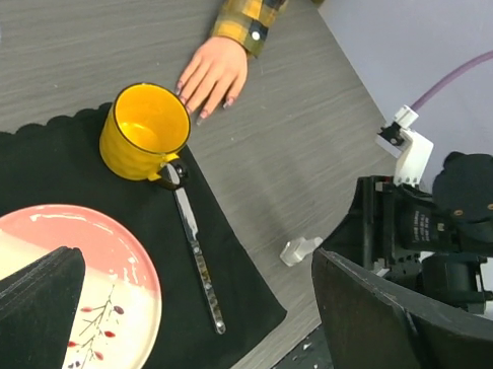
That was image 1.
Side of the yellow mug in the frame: left.
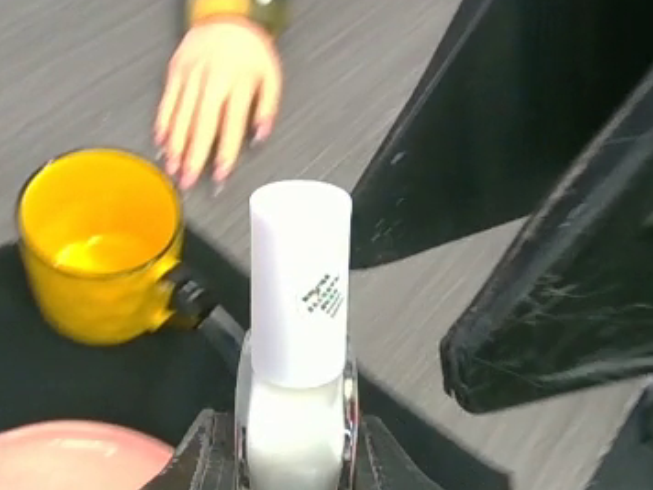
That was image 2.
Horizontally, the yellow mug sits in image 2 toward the left.
